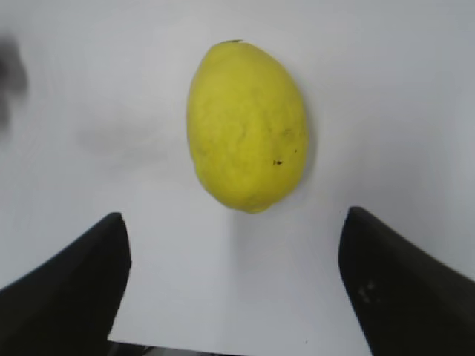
Comparing the white table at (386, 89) with the lemon, the nearer to the camera is the lemon.
Measured across, the lemon comes to 5.8 centimetres.
The direct distance between the white table and the lemon at (247, 127) works out to 9.9 centimetres.
